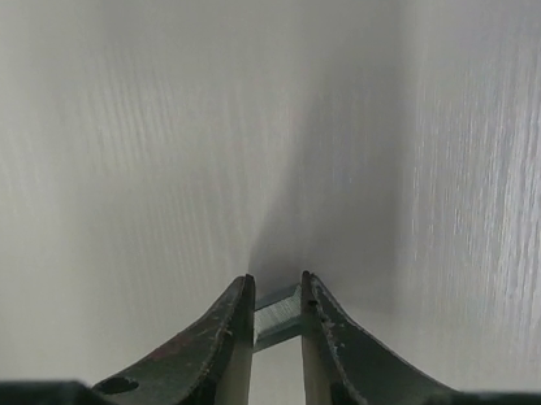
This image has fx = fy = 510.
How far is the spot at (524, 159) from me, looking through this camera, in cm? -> 12.2 cm
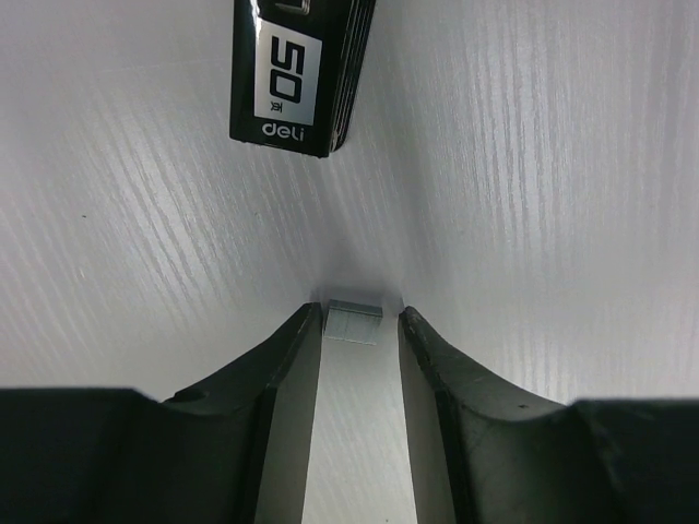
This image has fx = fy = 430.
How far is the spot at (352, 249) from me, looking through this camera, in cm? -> 14.3 cm
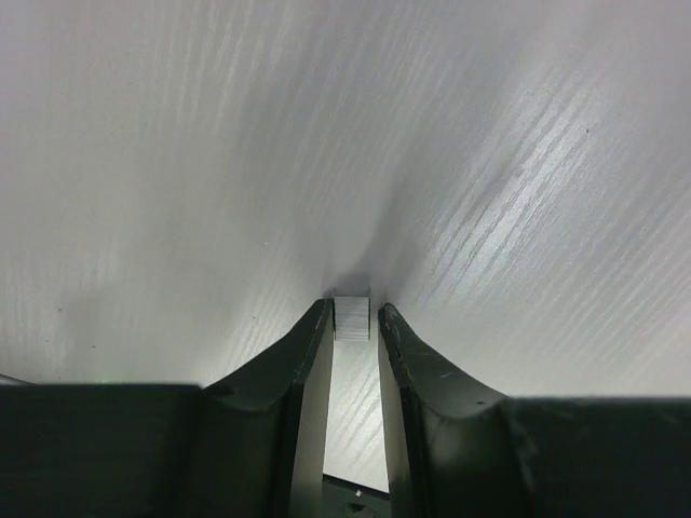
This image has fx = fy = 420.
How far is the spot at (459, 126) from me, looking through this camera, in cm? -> 11.9 cm
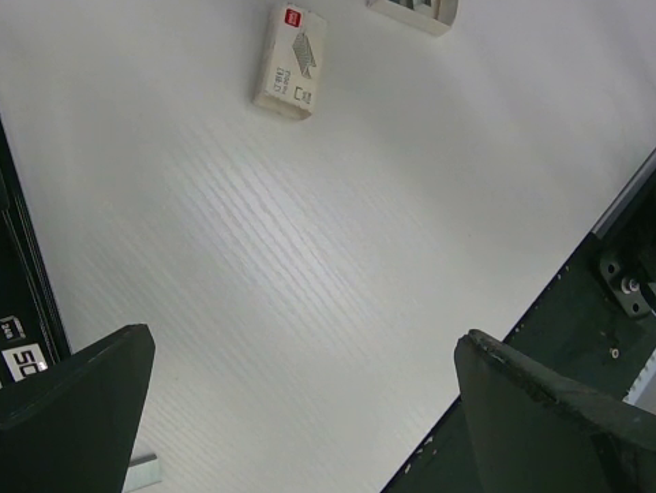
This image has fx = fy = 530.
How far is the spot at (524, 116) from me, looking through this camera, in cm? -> 38.8 cm
